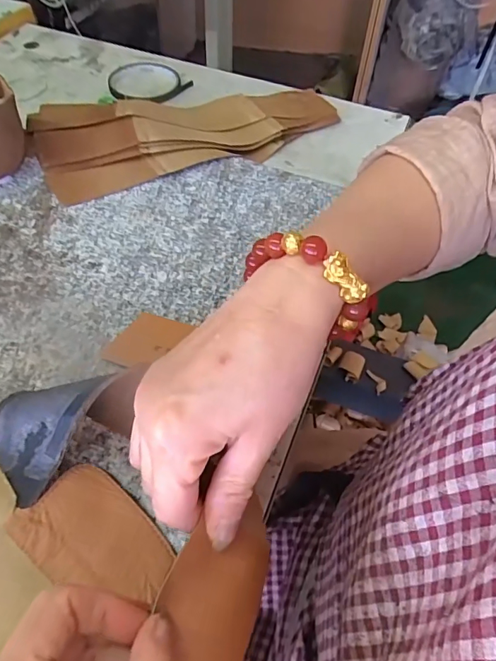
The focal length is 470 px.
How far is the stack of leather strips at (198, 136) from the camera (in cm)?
49.5
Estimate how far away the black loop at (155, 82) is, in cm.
56.3
